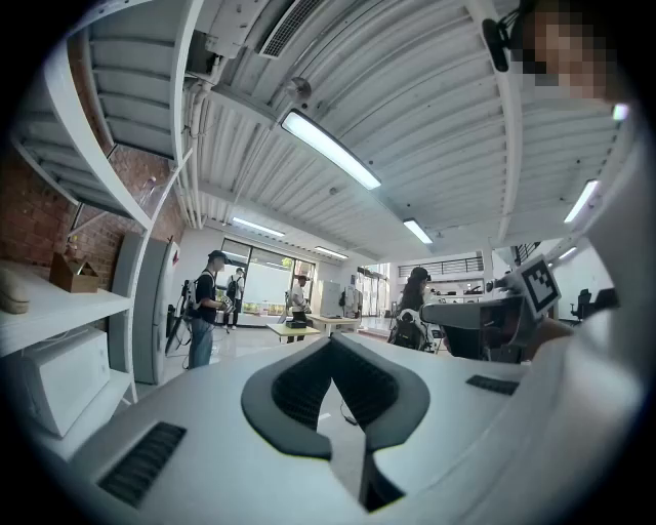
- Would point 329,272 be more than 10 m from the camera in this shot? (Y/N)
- N
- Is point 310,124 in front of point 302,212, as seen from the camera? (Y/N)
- Y
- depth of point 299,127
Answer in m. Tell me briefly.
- That's 0.99 m.
